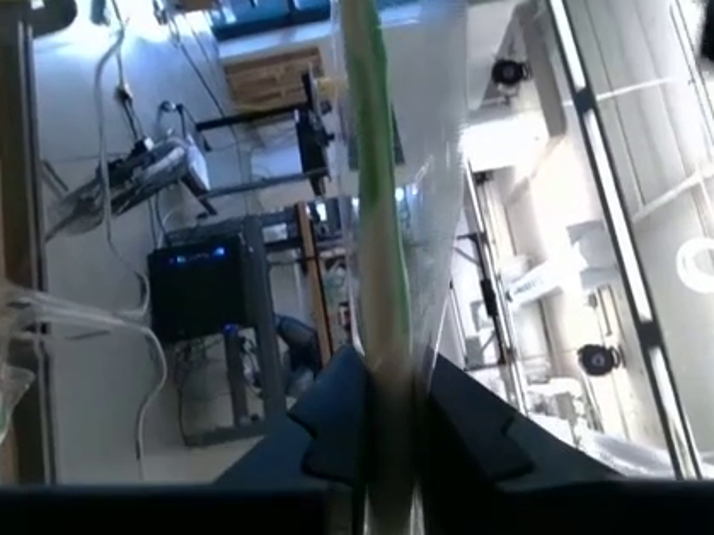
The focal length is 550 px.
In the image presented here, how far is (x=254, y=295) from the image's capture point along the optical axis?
2.760 meters

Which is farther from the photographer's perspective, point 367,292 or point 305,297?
point 305,297

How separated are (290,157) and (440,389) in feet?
12.464

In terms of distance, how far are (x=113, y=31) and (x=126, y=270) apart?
131.5 cm

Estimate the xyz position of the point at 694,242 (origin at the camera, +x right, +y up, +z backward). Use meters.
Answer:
(2.035, 0.149, -3.381)

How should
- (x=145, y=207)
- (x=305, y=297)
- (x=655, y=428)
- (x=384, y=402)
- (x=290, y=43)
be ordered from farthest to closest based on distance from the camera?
(x=290, y=43) > (x=655, y=428) > (x=305, y=297) > (x=145, y=207) > (x=384, y=402)

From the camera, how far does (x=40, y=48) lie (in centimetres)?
44.8

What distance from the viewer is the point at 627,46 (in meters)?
3.868

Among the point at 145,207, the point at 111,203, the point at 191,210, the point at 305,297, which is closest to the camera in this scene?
the point at 111,203

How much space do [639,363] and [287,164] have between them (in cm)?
281.5

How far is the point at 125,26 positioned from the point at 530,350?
3.953 m

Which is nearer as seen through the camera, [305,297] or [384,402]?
[384,402]

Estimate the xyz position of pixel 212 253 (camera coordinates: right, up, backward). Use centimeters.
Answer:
(-74.2, 7.4, -280.0)

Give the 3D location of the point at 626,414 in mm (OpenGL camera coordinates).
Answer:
(2026, -1112, -4206)

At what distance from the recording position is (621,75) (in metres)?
3.982

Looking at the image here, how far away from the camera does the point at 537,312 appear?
4867 millimetres

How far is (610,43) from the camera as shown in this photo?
4038 mm

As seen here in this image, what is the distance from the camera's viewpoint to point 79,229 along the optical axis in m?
1.741

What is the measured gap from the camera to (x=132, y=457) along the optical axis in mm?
2208

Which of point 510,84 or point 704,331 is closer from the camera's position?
point 704,331

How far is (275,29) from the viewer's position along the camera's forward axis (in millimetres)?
5097

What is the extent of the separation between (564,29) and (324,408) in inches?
130.80

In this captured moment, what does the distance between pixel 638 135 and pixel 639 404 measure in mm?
1918
